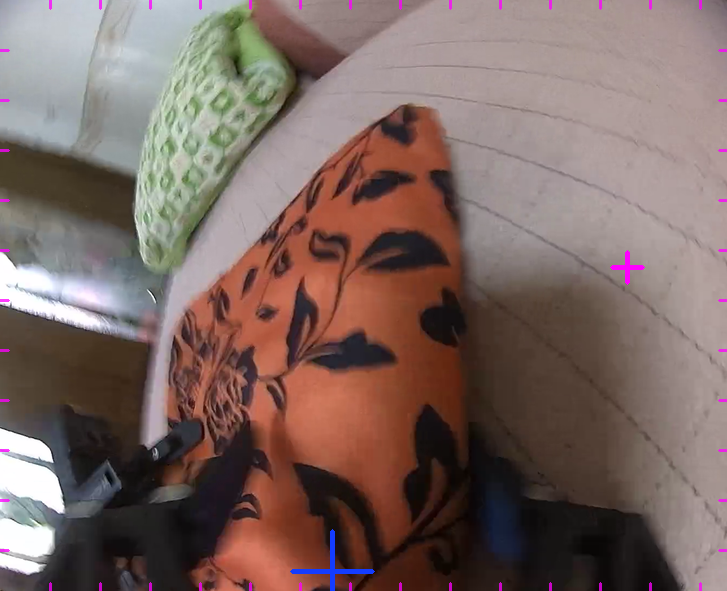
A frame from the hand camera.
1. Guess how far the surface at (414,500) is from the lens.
approximately 0.08m
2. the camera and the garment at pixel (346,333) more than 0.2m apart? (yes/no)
no
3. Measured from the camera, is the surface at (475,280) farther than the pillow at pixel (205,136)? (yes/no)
no
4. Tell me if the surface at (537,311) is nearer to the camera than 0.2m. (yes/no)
yes
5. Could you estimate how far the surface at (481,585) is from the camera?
approximately 0.07m
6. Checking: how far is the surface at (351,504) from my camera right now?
approximately 0.08m
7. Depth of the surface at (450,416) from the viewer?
approximately 0.09m
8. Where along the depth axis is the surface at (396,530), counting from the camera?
approximately 0.07m
